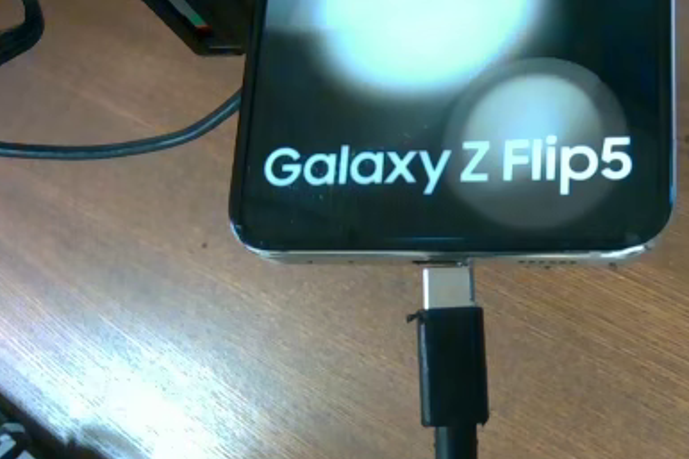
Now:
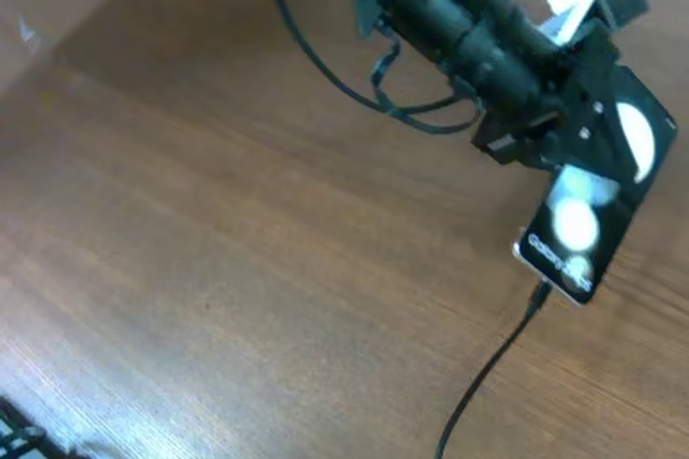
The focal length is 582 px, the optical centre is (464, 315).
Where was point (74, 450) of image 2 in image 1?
[73, 441]
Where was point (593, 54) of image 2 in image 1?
moved
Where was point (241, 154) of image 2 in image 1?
hidden
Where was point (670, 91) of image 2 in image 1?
out of view
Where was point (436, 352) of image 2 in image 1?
[515, 294]
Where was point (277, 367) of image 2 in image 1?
[305, 323]
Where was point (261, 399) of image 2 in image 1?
[291, 367]
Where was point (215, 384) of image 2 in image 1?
[229, 350]
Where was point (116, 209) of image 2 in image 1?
[68, 120]
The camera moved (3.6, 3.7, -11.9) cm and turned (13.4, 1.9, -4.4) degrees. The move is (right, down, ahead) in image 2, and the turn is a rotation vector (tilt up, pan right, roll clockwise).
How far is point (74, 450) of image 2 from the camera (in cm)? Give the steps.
Match in image 1: (73, 441)
Lens distortion: small
With the camera's turn undone = (73, 441) rotated by (-13.4, -1.9, 4.4) degrees = (-3, 563)
Shift in y = 563 - 450 = 113 px
Pixels from centre = 563 - 315 = 248 px
Depth = (focal length * move down - pixels from centre * move ahead) / shift = (582 * 3.7 - 248 * (-11.9)) / 113 = (2153.4 - (-2951.2)) / 113 = 5104.6 / 113 = 45.2 cm
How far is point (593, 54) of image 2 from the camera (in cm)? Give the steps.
Match in image 1: it moved, so can't triangulate
Depth by eye ~ 34.3 cm
